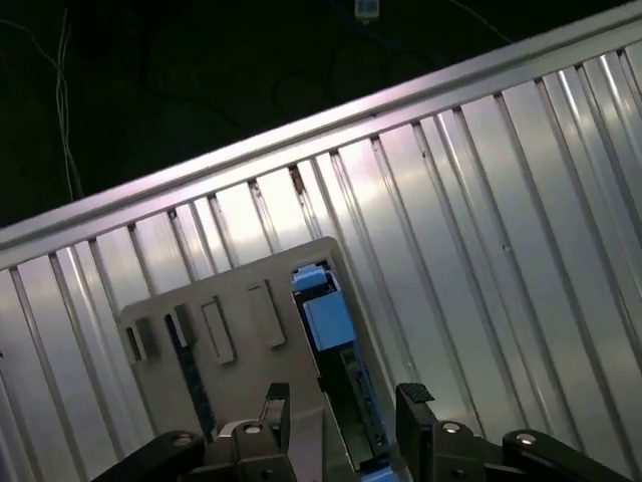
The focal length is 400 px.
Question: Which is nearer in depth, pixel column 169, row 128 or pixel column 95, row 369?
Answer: Between pixel column 169, row 128 and pixel column 95, row 369, the lens is nearest to pixel column 95, row 369.

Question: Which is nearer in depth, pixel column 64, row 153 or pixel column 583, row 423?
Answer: Between pixel column 64, row 153 and pixel column 583, row 423, the lens is nearest to pixel column 583, row 423.

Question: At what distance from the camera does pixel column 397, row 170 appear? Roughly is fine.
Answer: Pixel column 397, row 170 is at a depth of 36 centimeters.

